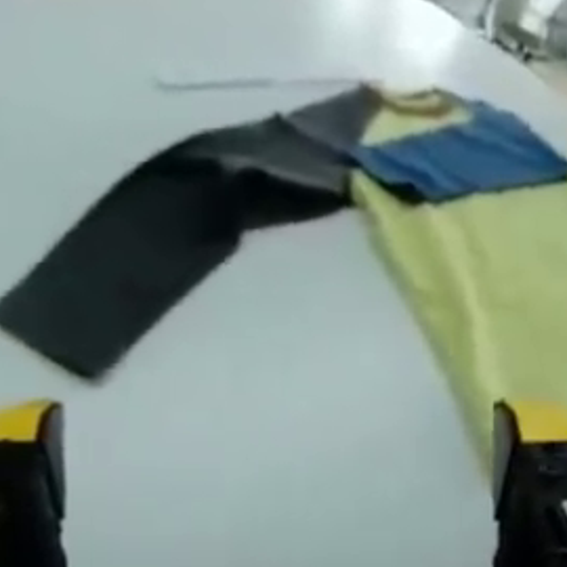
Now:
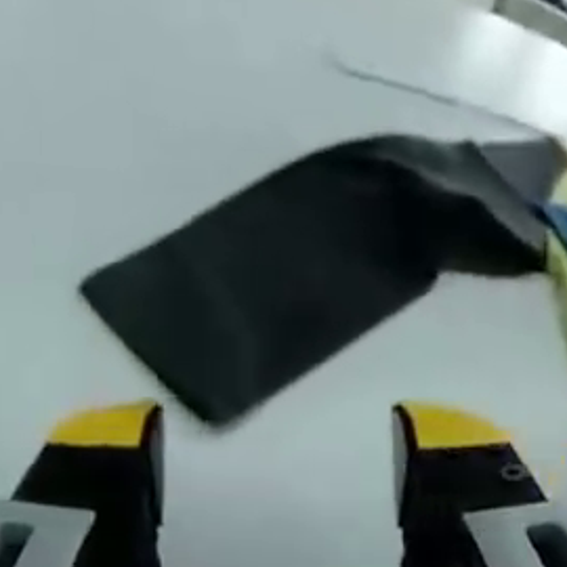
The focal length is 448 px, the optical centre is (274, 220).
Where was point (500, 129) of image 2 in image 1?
[314, 92]
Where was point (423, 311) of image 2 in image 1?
[233, 269]
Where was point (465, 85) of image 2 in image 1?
[289, 59]
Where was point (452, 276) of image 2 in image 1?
[256, 233]
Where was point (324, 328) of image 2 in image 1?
[157, 297]
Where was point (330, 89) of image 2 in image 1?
[151, 107]
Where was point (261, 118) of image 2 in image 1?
[95, 152]
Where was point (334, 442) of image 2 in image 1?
[177, 372]
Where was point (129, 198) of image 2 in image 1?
[8, 245]
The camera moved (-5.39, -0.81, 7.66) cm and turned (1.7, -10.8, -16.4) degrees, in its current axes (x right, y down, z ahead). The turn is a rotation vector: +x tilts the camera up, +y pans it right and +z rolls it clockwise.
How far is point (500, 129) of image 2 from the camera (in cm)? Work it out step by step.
Same point in image 1: (314, 92)
Lens distortion: too large to triangulate
Depth by eye ≈ 39.8 cm
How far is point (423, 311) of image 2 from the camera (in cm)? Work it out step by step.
Same point in image 1: (233, 269)
Lens distortion: too large to triangulate
Depth by eye ≈ 20.9 cm
